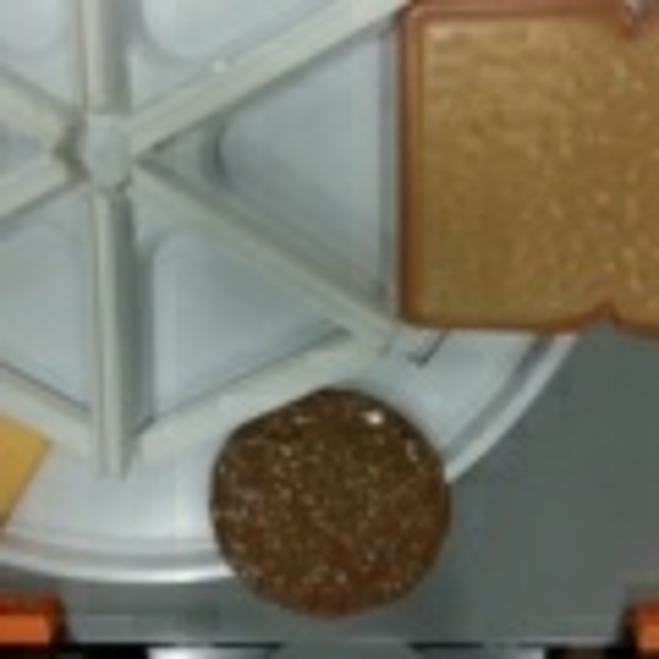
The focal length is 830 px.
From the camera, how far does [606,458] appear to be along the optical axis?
35.5 cm

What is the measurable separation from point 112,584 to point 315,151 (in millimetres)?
245

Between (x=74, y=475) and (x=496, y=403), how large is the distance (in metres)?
0.132

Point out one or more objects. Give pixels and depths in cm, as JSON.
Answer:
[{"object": "toast", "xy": [529, 167], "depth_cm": 20.5}, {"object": "patty", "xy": [332, 502], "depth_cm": 25.1}]

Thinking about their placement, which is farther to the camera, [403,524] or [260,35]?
[403,524]

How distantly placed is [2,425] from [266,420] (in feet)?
0.251

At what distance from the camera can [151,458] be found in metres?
0.247

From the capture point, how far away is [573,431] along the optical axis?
35.0 cm

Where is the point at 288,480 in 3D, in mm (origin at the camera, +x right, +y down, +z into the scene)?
(-21, 38, 251)

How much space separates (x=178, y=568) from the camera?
0.263m

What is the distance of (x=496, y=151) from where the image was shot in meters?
0.204

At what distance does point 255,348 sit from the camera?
24.1 centimetres

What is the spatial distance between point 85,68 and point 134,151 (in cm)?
2.1

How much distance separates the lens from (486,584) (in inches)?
14.96

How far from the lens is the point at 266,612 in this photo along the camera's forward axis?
385 millimetres

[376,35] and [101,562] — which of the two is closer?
[376,35]

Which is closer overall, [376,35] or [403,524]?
[376,35]

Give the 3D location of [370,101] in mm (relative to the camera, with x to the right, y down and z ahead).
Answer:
(4, -66, 217)
